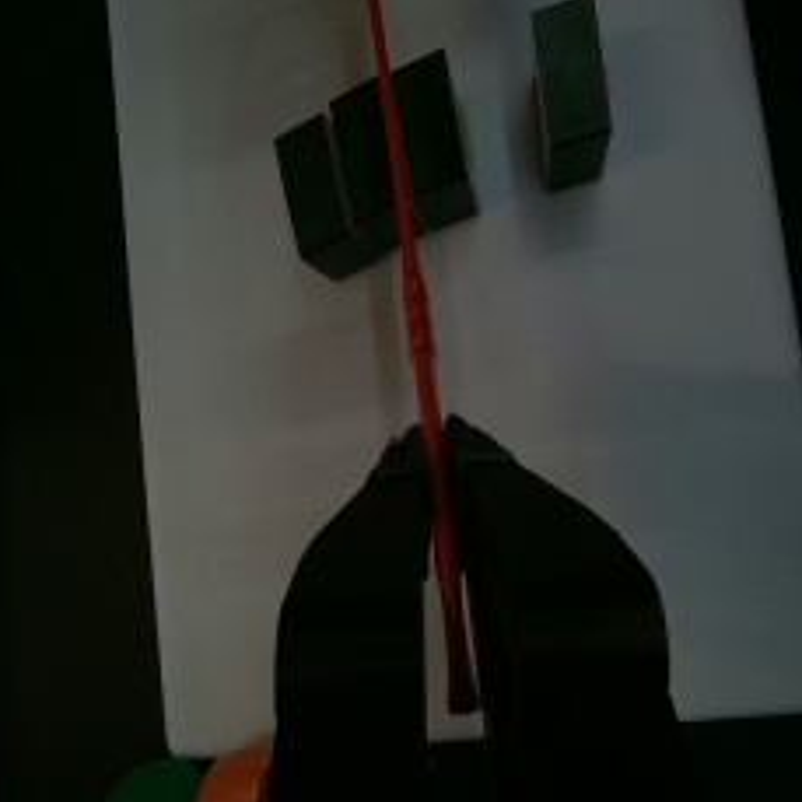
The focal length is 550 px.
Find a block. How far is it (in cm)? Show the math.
Location: (569, 75)
Edges: (538, 96), (608, 88)
Span in the image = sqrt((608 - 538)^2 + (96 - 88)^2) = 70 px
True span: about 2.1 cm
Distance = focal length * true span / span in the image = 550 * 2.1 / 70 = 16.5 cm
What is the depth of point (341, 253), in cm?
19.8
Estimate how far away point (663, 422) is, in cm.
19.0
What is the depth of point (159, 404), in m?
0.237
